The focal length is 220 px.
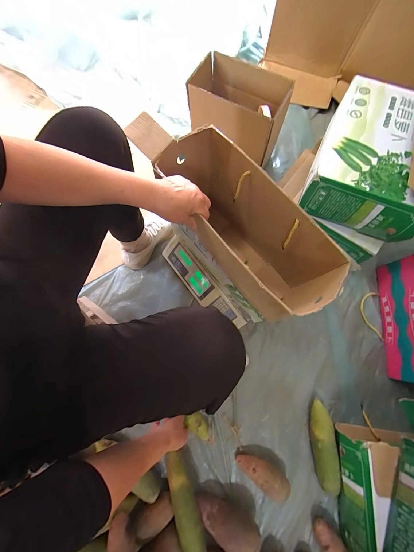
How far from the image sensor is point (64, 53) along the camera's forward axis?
1000mm

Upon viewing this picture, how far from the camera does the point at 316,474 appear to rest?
1.875 ft

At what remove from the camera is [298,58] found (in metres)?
0.935

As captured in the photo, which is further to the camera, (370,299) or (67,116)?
(370,299)

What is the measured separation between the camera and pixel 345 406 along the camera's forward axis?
63.5 cm

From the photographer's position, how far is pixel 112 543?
1.590 ft

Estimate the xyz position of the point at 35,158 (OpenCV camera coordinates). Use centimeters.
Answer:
(-19.9, -13.7, 25.6)

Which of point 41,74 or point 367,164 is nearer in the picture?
point 367,164

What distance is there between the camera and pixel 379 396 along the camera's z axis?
628 mm

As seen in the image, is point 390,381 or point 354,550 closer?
point 354,550

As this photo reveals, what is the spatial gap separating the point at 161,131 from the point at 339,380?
30.53 inches

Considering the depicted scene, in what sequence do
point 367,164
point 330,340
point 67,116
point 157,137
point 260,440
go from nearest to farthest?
point 67,116 → point 157,137 → point 367,164 → point 260,440 → point 330,340

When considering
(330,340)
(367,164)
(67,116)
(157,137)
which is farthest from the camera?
(330,340)

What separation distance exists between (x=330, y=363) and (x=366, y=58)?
1196mm

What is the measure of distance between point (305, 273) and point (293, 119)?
0.714 metres

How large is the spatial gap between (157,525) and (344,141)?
99.7 centimetres

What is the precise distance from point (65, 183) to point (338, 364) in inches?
30.90

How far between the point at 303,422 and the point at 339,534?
0.241m

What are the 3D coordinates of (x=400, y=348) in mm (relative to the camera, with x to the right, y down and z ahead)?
(529, 199, 602)

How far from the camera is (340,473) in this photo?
0.557 metres

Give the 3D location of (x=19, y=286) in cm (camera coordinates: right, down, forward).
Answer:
(-26.4, 1.4, 30.9)

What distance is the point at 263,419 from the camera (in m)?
0.619

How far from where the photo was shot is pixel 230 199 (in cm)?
56.7
